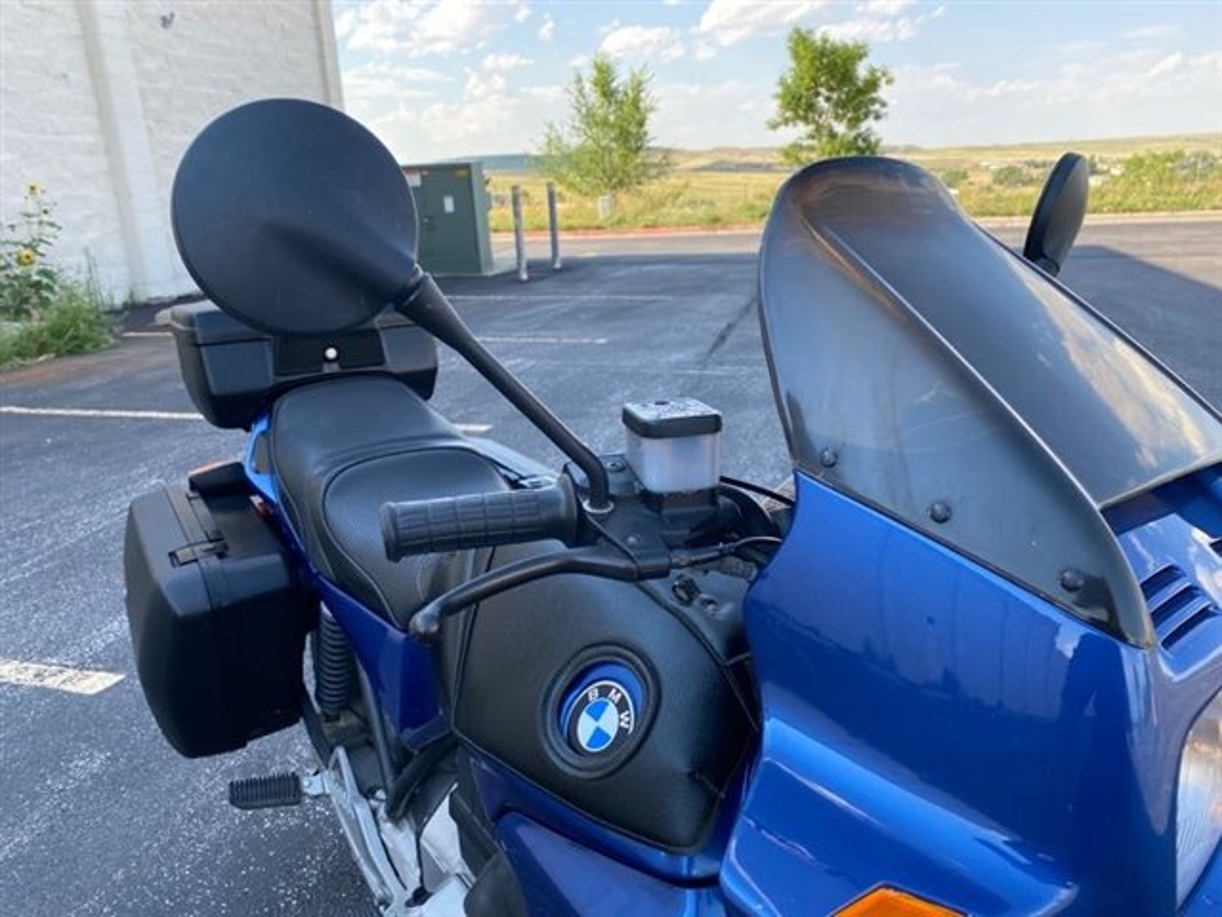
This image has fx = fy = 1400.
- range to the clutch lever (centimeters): 80.1
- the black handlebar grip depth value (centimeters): 80.9
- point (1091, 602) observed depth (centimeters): 70.3
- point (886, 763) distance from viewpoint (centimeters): 74.2
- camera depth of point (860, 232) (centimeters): 82.9
